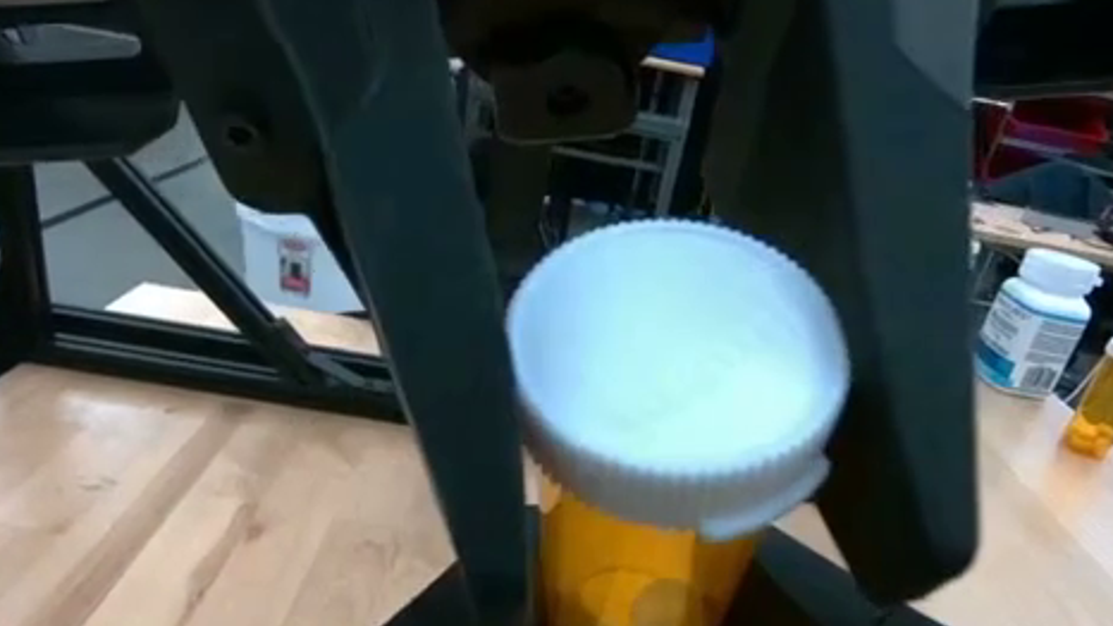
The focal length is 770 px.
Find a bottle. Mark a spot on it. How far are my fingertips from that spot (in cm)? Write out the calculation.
Where the fingertips would meet: at (620, 532), depth ≈ 10.9 cm
Bottle: at (1037, 314), depth ≈ 45.1 cm
Ahead = object depth - fingertip depth = 45.1 - 10.9 = 34.2 cm
Right of the fingertips ≈ 28.0 cm
Down from the fingertips ≈ -7.0 cm
Straight-line distance = √(ahead² + right² + down²) = √(34.2² + 28.0² + (-7.0)²) = 44.8 cm
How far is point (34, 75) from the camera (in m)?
0.11
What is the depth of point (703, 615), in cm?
8.0
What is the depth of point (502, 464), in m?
0.06
